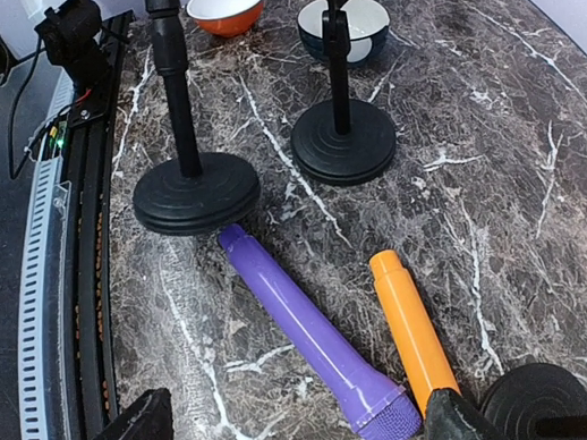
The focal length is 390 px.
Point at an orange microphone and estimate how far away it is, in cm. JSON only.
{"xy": [423, 355], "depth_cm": 26.8}
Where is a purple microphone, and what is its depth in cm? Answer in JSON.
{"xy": [377, 407], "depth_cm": 23.9}
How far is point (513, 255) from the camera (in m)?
0.33
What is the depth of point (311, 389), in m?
0.29
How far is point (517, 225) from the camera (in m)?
0.34
